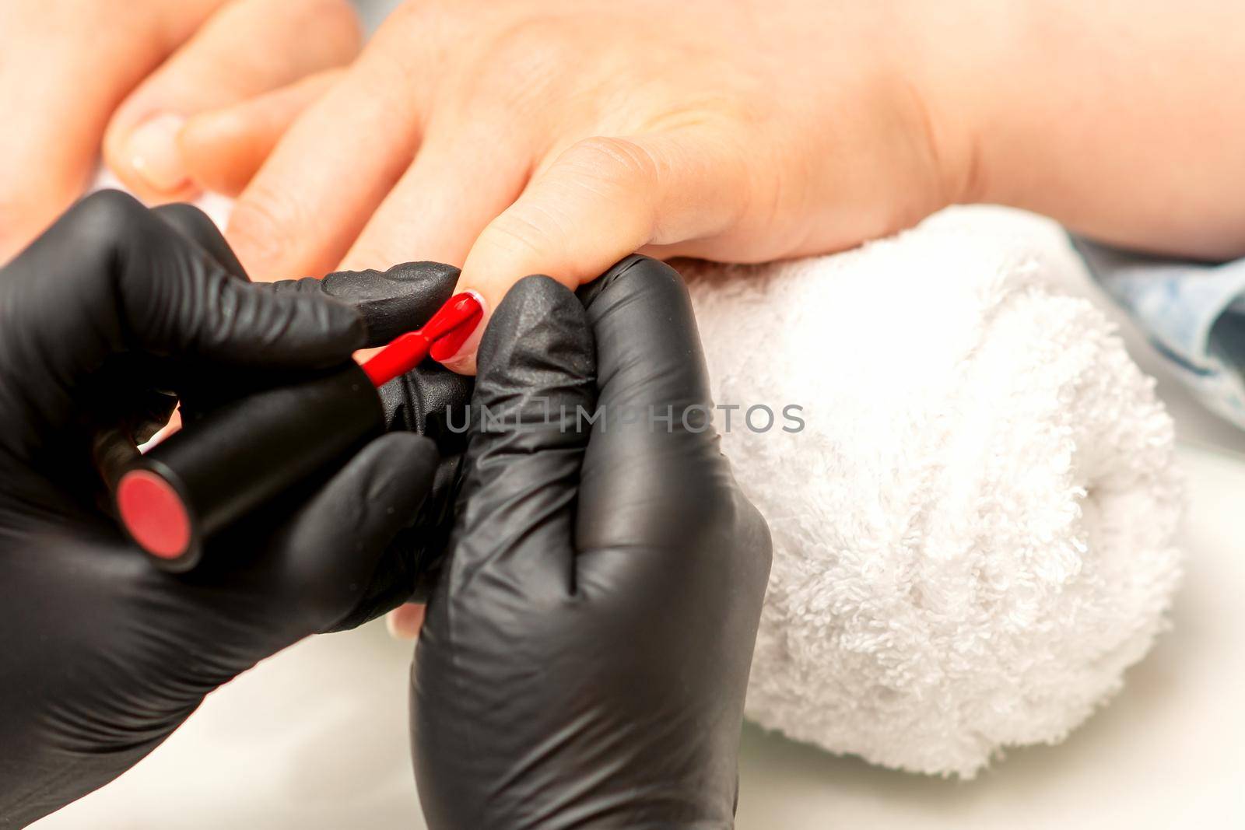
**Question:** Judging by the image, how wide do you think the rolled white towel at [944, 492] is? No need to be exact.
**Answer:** 10 centimetres

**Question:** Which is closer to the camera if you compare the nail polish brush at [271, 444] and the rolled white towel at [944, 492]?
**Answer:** the nail polish brush

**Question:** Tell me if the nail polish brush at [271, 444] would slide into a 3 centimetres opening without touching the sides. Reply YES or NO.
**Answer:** YES

